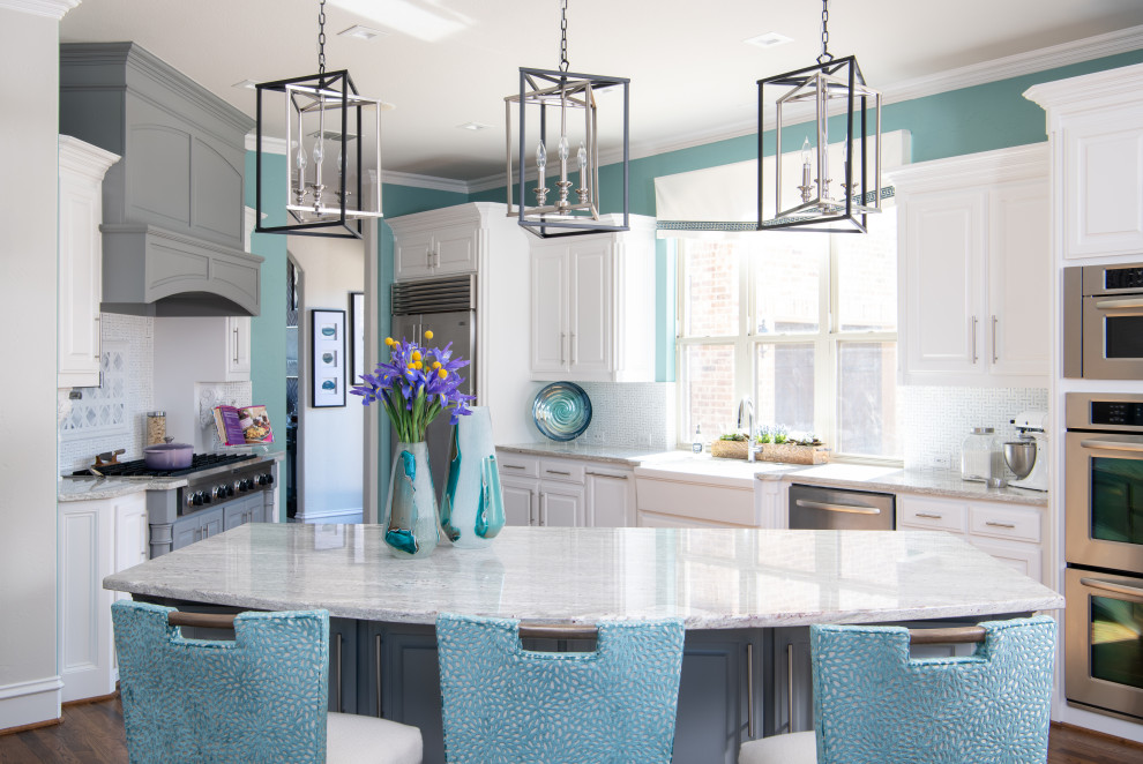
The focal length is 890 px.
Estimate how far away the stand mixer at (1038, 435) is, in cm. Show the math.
Opposite edges: (1029, 410), (1029, 489)
Actual span ≈ 33.6 cm
Span in pixels = 489 - 410 = 79 px
Distance from the camera = focal length * actual span / span in pixels = 890 * 33.6 / 79 = 378.5 cm
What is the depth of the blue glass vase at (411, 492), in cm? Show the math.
Opposite edges: (411, 442), (411, 556)
Actual span ≈ 30.7 cm
Span in pixels = 556 - 442 = 114 px
Distance from the camera = focal length * actual span / span in pixels = 890 * 30.7 / 114 = 239.7 cm
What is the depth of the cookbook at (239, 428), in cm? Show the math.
Opposite edges: (216, 425), (270, 425)
Actual span ≈ 32.6 cm
Span in pixels = 270 - 216 = 54 px
Distance from the camera = focal length * actual span / span in pixels = 890 * 32.6 / 54 = 537.3 cm
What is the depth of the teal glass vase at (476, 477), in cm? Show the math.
Opposite edges: (470, 406), (485, 545)
Actual span ≈ 38.5 cm
Span in pixels = sqrt((485 - 470)^2 + (545 - 406)^2) = 140 px
Distance from the camera = focal length * actual span / span in pixels = 890 * 38.5 / 140 = 244.8 cm
